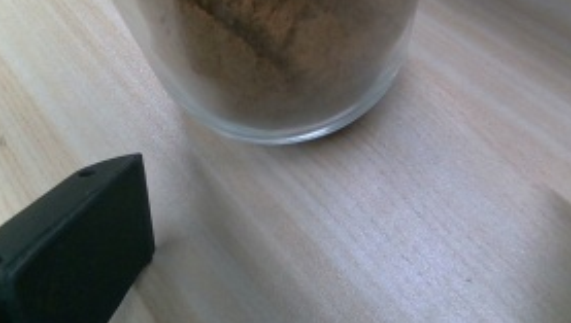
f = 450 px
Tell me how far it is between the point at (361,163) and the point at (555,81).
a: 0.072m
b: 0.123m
a
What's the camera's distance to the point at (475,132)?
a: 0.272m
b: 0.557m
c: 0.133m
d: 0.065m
c
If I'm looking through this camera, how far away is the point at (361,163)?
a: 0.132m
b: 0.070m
a
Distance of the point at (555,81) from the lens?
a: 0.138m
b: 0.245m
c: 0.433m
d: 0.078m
a
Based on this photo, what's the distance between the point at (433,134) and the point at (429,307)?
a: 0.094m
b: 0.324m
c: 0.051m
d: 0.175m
c
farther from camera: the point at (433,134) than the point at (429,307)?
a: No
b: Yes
b
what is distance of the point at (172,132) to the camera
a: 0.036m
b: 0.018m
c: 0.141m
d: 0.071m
c
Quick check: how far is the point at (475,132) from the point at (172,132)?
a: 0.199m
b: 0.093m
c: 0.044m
b
